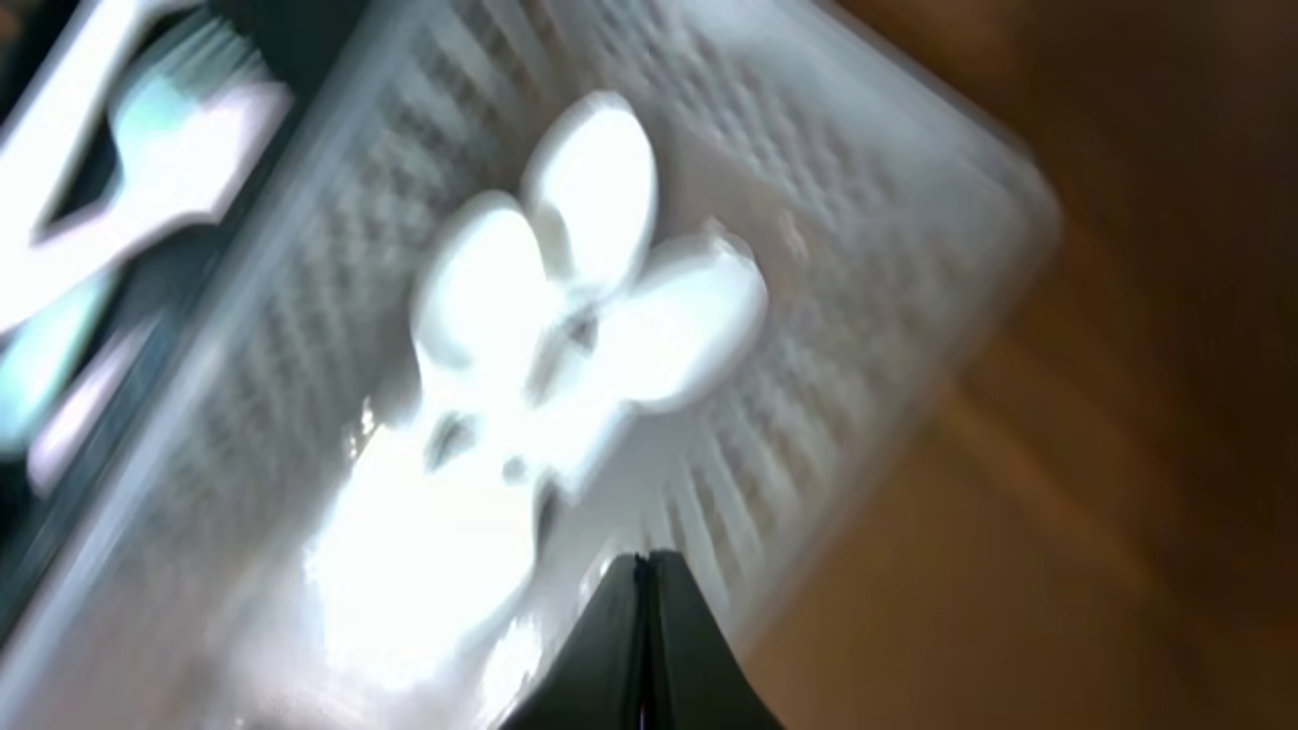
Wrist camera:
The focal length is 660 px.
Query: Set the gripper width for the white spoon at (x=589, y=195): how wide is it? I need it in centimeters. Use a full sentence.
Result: In reality, the white spoon at (x=589, y=195) is 4.0 centimeters wide.
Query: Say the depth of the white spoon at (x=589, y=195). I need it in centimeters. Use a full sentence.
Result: The z-distance from the camera to the white spoon at (x=589, y=195) is 20.2 centimeters.
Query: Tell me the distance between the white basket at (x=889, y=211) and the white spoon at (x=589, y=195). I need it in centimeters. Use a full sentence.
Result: A string stretched from the white basket at (x=889, y=211) to the white spoon at (x=589, y=195) would measure 9.7 centimeters.
